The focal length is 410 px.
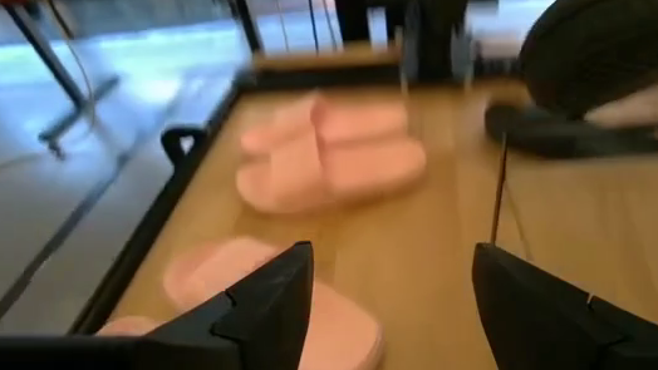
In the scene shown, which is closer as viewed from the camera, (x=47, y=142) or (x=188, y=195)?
(x=188, y=195)

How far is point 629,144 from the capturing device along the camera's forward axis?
46.4cm

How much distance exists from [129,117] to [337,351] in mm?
2907

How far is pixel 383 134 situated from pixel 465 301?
10.65 inches

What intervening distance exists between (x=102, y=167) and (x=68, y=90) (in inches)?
39.26

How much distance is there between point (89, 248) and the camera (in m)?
1.946

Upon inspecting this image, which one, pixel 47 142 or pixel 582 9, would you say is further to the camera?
pixel 47 142

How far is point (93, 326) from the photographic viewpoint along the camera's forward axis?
0.443 metres

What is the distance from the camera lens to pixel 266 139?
61.0cm

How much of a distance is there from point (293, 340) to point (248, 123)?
677 millimetres

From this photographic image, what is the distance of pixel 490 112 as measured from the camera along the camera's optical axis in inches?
22.72

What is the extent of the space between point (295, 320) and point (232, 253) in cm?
37.4

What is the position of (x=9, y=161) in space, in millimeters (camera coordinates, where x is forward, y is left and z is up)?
(2695, 2010, 149)

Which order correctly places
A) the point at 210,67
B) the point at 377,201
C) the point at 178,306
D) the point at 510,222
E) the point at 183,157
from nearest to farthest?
the point at 510,222 < the point at 178,306 < the point at 377,201 < the point at 183,157 < the point at 210,67

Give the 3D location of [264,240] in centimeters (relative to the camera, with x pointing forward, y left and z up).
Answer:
(50.5, 7.8, -6.8)

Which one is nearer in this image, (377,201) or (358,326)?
(358,326)

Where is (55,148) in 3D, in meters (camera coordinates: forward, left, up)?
(2.709, 1.738, 0.231)

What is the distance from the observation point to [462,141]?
0.579m

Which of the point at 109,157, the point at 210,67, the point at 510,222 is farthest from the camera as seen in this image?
the point at 210,67

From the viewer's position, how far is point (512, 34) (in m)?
0.765

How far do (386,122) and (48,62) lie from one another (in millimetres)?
3162

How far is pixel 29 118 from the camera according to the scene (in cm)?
308.8

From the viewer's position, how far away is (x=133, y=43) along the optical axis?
12.558 feet
